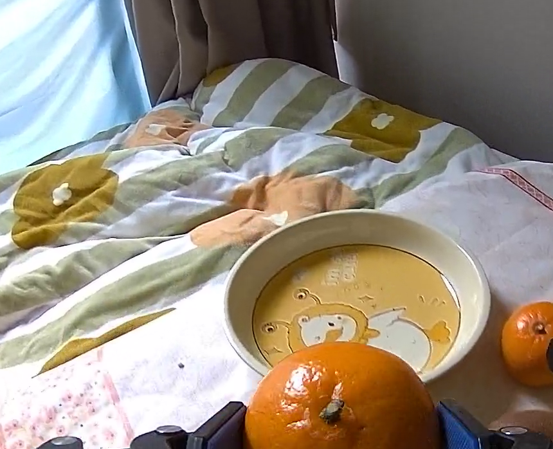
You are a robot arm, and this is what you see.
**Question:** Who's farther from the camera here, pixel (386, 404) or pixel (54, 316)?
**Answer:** pixel (54, 316)

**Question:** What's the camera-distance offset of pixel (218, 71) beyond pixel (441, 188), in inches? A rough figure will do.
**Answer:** 31 in

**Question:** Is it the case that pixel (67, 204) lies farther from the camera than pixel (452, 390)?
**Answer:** yes

